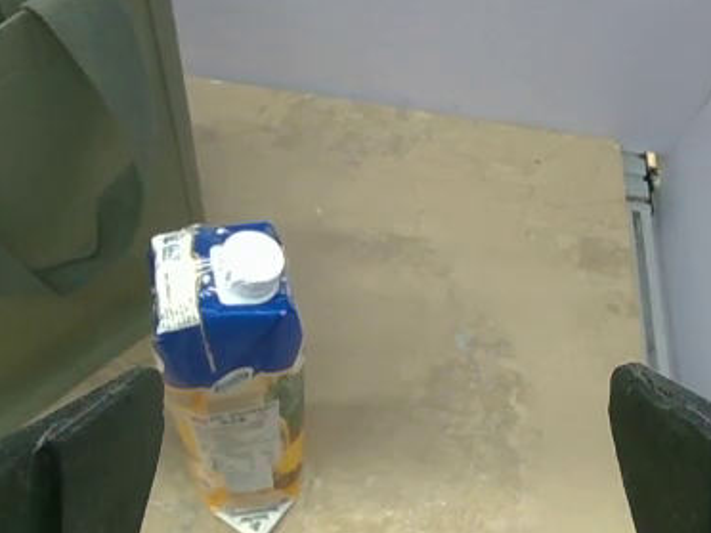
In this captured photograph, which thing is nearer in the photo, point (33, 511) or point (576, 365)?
point (33, 511)

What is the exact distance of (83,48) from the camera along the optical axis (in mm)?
349

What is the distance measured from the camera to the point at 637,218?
0.72m

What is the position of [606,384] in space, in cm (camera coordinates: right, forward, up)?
(20.4, 59.7, -9.6)

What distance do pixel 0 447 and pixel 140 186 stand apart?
13.38 inches

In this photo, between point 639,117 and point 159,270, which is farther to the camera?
point 639,117

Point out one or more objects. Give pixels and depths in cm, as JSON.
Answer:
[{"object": "worktop", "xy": [494, 367], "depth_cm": 59.8}, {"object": "carton", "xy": [230, 384], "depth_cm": 37.1}]

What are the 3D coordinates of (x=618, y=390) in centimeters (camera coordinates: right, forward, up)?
(5.1, 14.4, -2.4)

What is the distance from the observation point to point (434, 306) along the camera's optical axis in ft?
2.06

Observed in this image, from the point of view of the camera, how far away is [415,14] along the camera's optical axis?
0.68 meters

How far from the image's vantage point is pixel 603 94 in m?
0.72

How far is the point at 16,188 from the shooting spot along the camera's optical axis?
380 mm

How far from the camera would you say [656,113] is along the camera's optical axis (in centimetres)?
72.7

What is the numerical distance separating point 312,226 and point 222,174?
0.322ft

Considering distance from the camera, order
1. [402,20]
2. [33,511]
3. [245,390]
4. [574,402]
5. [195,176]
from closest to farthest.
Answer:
[33,511] < [245,390] < [195,176] < [574,402] < [402,20]

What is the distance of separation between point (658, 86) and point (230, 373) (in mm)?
532

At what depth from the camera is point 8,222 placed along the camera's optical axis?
0.39 metres

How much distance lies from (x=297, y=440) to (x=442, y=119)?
40.5cm
